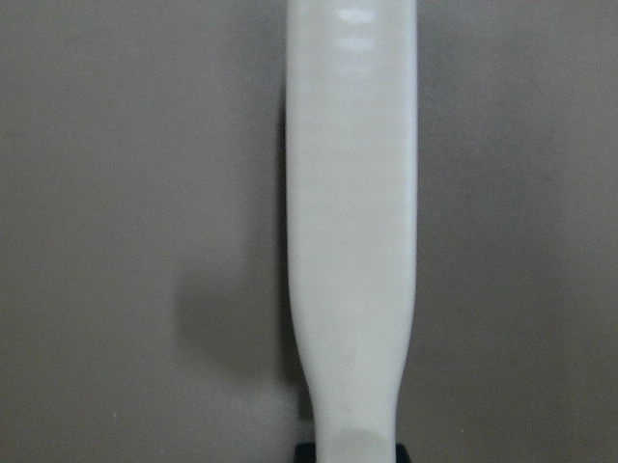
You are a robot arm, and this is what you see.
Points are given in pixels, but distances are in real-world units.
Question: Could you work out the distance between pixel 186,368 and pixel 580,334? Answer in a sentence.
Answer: The straight-line distance between pixel 186,368 and pixel 580,334 is 167 mm.

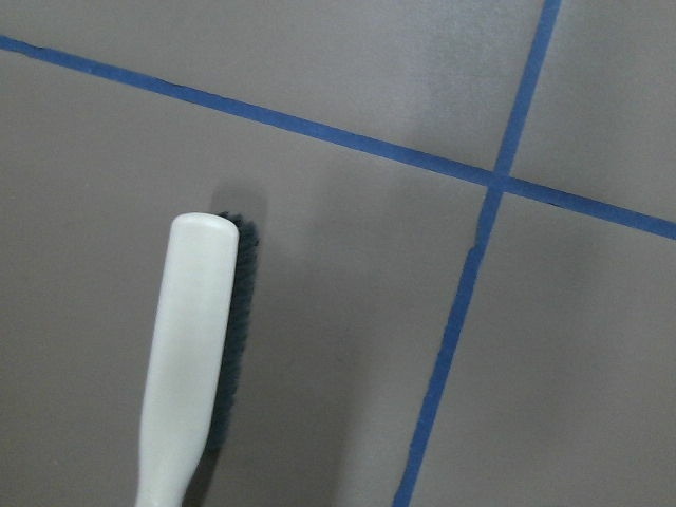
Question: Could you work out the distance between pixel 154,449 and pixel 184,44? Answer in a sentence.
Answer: The straight-line distance between pixel 154,449 and pixel 184,44 is 267 mm.

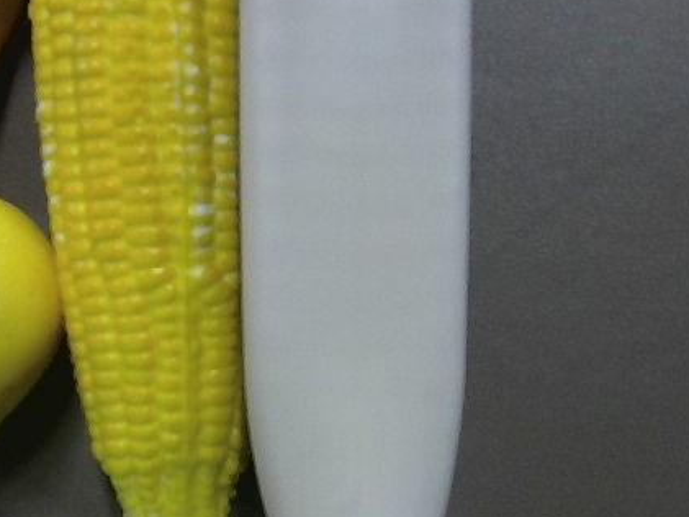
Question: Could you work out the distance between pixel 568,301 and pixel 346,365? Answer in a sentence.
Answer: The straight-line distance between pixel 568,301 and pixel 346,365 is 89 mm.

